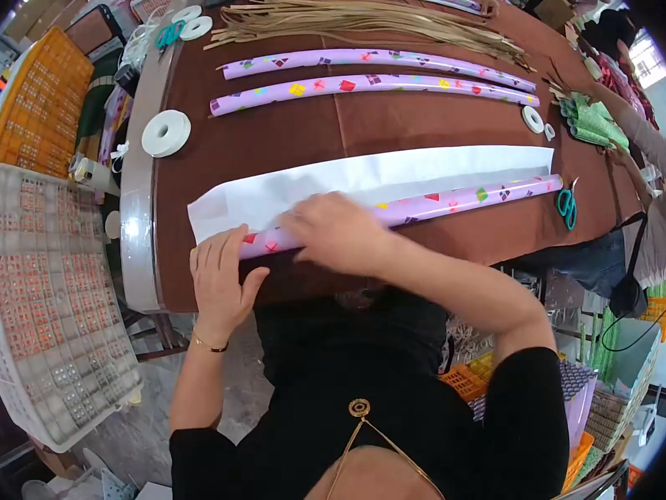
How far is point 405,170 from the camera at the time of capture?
1.159 ft

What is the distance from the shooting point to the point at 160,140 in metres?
0.308

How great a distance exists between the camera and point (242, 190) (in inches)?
12.88

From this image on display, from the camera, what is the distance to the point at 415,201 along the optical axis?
33.3 cm

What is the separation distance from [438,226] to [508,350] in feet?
0.657

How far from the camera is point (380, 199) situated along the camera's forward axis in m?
0.340

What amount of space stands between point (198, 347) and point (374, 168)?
35.1 centimetres

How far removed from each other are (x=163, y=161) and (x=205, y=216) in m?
0.137

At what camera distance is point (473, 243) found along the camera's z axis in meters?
0.365

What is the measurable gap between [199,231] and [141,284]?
0.466 ft

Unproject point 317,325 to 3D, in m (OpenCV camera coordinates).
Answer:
(-0.027, 0.134, 0.442)

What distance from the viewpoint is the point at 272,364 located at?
0.467 meters

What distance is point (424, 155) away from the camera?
35.5cm

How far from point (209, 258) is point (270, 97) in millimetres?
255

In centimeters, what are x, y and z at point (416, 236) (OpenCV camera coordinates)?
(11.8, -1.8, 34.9)

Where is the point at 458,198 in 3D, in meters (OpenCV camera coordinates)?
(0.185, -0.075, 0.337)

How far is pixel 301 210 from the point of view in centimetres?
30.4
